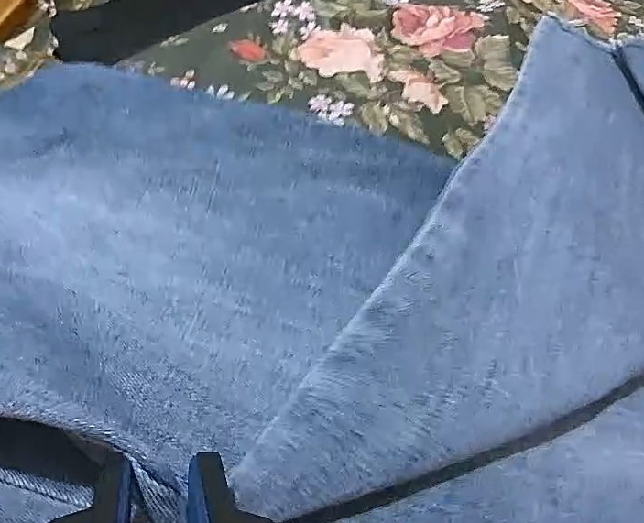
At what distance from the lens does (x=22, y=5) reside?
27.81 inches

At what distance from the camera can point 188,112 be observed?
0.250 metres

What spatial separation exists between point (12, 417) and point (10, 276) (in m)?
0.062

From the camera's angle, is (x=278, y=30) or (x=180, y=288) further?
(x=278, y=30)

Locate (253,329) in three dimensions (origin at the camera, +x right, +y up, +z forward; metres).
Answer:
(-0.021, -0.021, 0.176)

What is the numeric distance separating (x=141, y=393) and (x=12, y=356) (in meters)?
0.041

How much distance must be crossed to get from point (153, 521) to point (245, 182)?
0.143 meters

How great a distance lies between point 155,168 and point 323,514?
160 mm

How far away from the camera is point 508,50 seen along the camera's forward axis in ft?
1.124

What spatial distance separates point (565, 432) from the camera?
0.513 feet

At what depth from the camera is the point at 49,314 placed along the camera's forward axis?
159 mm

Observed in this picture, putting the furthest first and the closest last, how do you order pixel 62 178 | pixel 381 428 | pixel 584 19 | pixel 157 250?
pixel 584 19, pixel 62 178, pixel 157 250, pixel 381 428

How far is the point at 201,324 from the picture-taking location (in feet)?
0.568

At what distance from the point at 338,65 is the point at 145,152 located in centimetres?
14.4

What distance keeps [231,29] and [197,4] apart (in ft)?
0.647

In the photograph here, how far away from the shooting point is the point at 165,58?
0.325 metres

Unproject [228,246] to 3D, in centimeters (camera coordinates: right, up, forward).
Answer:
(-3.4, 0.5, 20.4)

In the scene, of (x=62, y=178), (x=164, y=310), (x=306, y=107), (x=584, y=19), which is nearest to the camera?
(x=164, y=310)

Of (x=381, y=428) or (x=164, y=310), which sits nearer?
(x=381, y=428)

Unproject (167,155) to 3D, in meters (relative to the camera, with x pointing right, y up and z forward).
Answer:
(-0.065, 0.047, 0.235)

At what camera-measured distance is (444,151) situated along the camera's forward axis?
0.967 ft

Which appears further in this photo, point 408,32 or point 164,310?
point 408,32

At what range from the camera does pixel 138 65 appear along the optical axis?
0.321m
